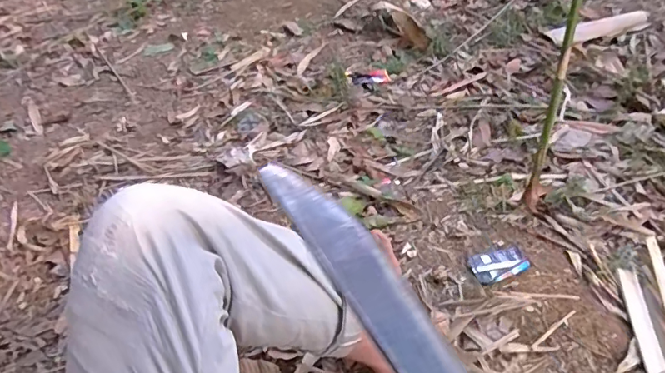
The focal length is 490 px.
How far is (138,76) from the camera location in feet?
4.711

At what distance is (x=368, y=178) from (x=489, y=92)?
0.484 meters

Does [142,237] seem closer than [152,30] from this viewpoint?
Yes

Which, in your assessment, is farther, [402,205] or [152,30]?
[152,30]

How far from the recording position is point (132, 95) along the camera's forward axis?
53.91 inches

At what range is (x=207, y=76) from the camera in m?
1.422

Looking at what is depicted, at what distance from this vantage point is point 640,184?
3.291 ft

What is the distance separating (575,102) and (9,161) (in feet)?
4.386

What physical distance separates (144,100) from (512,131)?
96.2 centimetres

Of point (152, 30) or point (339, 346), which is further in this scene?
point (152, 30)

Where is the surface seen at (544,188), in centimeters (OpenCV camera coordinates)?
(42.3, 0.4, 98.2)

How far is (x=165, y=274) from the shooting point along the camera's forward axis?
0.415m

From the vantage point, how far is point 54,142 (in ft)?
3.841

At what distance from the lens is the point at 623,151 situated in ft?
3.519

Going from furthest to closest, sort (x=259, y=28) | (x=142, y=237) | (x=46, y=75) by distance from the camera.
(x=259, y=28), (x=46, y=75), (x=142, y=237)

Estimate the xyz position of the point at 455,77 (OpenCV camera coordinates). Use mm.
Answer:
(337, -301, 1352)

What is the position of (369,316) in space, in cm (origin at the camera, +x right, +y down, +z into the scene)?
(1.6, 5.8, 21.7)

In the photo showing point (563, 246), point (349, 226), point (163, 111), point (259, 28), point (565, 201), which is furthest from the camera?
point (259, 28)

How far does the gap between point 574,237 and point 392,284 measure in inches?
30.59

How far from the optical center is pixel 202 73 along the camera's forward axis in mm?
1436

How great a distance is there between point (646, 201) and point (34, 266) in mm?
1139

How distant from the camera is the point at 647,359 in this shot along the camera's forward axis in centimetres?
68.9

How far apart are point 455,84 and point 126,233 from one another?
1080 mm
